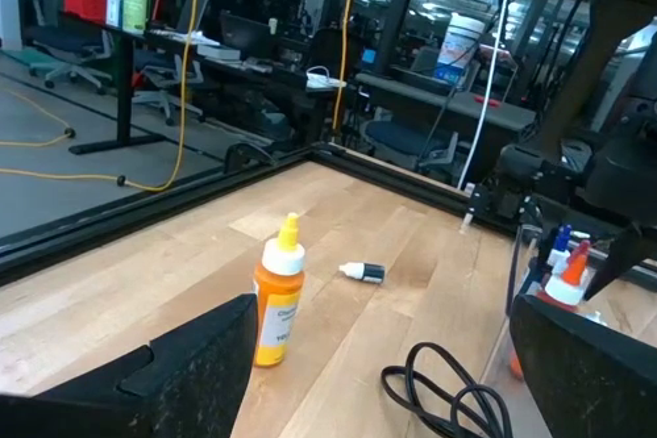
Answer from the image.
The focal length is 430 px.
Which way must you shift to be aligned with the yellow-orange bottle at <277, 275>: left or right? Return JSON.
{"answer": "left"}

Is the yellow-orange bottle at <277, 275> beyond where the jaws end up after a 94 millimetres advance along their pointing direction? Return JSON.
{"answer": true}

